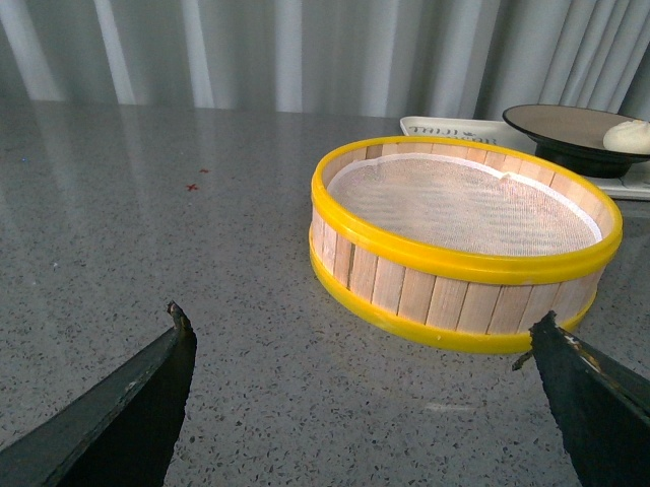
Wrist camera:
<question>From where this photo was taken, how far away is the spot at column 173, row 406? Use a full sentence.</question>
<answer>The z-distance from the camera to the spot at column 173, row 406 is 8.6 cm.</answer>
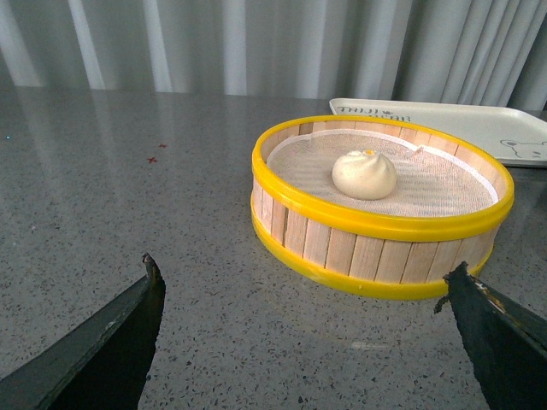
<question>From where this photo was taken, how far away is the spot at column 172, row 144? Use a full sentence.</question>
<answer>The z-distance from the camera to the spot at column 172, row 144 is 47.6 cm.</answer>
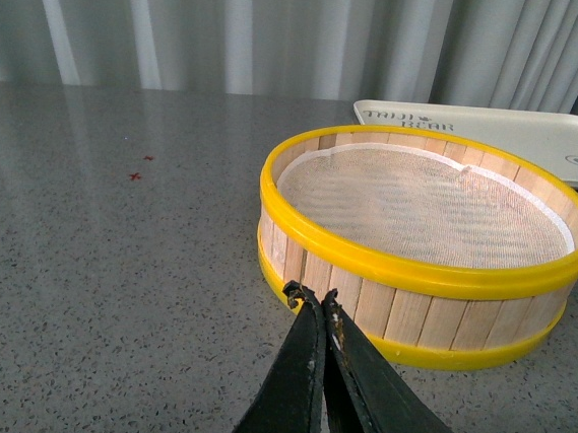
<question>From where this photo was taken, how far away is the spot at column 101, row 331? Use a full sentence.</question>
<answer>The z-distance from the camera to the spot at column 101, row 331 is 23.0 cm.</answer>
